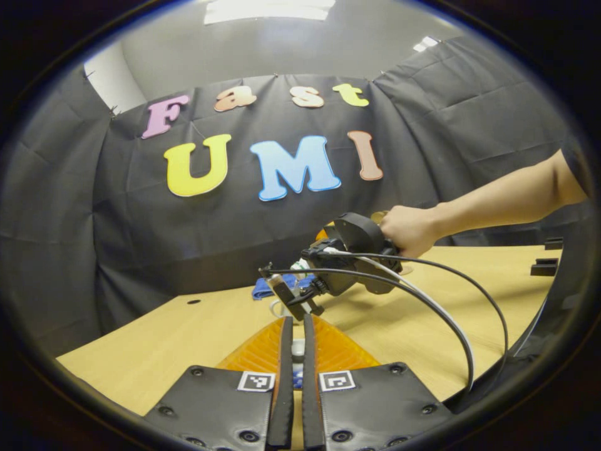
Pixel x=411, y=312 and pixel x=157, y=299: how much farther off is the second one? Use cm. Tell me briefly.
Answer:
44.3 centimetres.
Give the depth of pixel x=382, y=141 relative to the camera. Use cm. Tell me briefly.
Answer:
Depth: 100.1 centimetres.
How far away from the viewer does pixel x=215, y=212 sit? Use cm. Tell me briefly.
Answer:
80.9 centimetres.
Estimate the camera's range to pixel x=292, y=155. Use cm. Tell me briefly.
Answer:
Around 90.2 centimetres.
Is pixel x=419, y=112 or is pixel x=261, y=286 the farther one from the camera? Tell me briefly.
Answer:
Pixel x=419, y=112, by depth.
